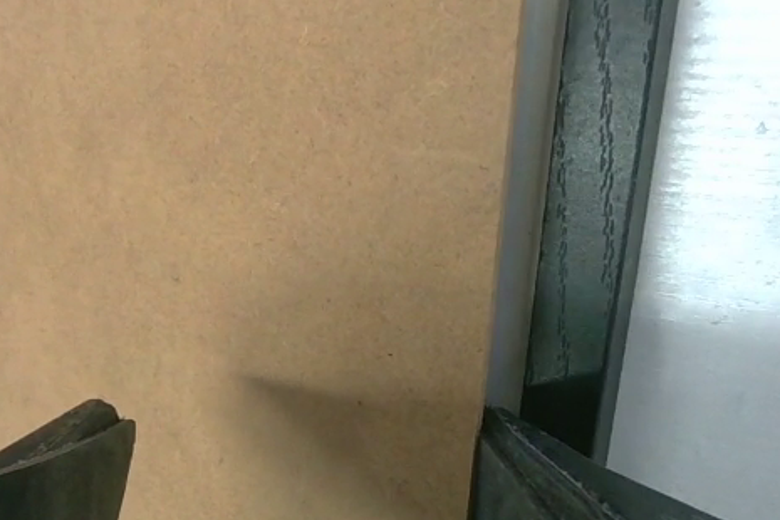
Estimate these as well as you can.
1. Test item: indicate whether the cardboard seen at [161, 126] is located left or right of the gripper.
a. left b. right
a
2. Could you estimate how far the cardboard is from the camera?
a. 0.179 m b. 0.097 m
a
